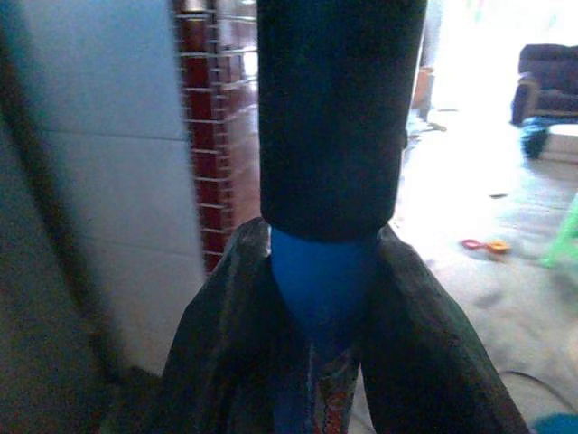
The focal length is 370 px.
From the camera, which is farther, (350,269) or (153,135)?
(153,135)

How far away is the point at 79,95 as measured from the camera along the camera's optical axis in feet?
2.015

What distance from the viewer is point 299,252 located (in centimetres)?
6.4

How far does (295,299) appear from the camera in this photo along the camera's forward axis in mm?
68

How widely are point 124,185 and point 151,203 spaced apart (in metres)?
0.061

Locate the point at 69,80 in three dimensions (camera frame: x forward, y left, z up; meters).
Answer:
(0.606, 0.362, 0.220)

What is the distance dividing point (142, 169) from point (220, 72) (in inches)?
9.14

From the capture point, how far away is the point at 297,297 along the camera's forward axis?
0.068m

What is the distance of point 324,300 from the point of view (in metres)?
0.066

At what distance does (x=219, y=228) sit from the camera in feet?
2.121

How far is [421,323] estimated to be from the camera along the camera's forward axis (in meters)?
0.060

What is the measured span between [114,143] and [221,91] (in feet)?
0.764

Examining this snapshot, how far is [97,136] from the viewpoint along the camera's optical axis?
2.110 feet

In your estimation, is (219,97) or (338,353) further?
(219,97)

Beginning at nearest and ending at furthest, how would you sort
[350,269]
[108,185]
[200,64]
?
[350,269], [200,64], [108,185]

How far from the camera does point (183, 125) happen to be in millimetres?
573

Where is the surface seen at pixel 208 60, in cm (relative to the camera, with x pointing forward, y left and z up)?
(51.4, 11.4, 21.4)

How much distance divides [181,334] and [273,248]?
0.072ft

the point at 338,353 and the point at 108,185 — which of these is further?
the point at 108,185

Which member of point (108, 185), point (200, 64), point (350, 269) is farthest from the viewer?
point (108, 185)

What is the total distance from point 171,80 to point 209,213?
221mm

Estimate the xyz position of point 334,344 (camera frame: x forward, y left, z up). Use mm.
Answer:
(71, -9, -25)

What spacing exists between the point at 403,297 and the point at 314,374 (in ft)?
0.090
